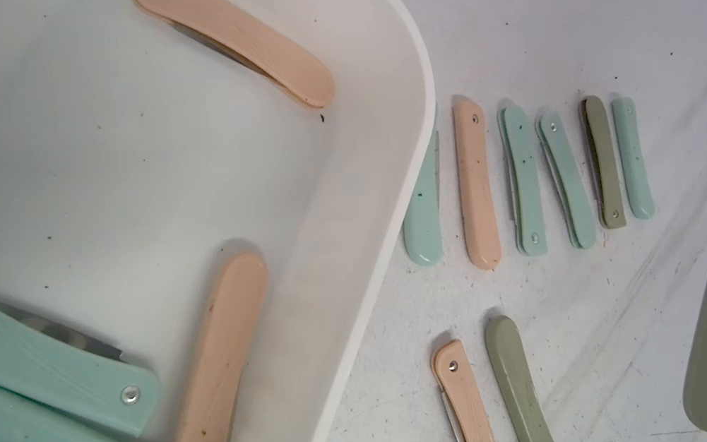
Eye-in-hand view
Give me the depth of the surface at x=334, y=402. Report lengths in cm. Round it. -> 17 cm
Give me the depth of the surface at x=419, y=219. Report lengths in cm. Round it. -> 27 cm
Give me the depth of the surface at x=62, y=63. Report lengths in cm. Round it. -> 19 cm
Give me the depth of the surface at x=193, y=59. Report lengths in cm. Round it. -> 22 cm
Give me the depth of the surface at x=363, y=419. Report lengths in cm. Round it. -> 24 cm
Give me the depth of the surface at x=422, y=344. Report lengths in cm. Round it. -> 27 cm
